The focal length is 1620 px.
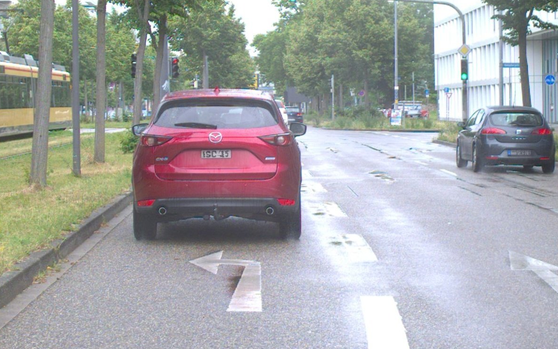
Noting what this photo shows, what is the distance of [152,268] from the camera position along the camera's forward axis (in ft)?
49.4

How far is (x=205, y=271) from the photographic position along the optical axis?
14790 mm

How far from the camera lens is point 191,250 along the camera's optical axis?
55.4 ft

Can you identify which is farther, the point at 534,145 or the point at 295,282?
the point at 534,145

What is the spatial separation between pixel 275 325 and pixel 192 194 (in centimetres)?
537

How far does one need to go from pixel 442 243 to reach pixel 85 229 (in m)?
3.86

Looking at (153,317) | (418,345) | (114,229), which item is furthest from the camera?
(114,229)

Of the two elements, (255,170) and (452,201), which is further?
(452,201)

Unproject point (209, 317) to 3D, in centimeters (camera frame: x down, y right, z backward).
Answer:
(101, -49, -1163)

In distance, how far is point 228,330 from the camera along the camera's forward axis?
35.6 feet

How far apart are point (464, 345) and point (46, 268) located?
14.8 feet

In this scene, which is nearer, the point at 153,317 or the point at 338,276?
the point at 153,317

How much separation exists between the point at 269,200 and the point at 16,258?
3.40 metres

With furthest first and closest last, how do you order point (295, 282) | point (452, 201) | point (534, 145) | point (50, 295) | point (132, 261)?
point (534, 145)
point (452, 201)
point (132, 261)
point (295, 282)
point (50, 295)

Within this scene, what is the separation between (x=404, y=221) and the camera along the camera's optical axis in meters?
20.6

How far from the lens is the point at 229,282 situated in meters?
13.7

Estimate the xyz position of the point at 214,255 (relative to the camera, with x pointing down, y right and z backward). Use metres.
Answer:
(0.80, -0.64, -16.25)

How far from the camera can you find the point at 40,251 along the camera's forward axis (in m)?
14.6

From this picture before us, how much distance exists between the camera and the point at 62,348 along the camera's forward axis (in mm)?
10181

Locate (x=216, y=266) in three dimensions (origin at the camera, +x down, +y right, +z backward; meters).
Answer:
(0.84, -0.58, -15.02)

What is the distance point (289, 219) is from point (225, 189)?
0.98m

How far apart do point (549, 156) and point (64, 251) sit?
20.4 meters

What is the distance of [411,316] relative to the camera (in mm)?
11773
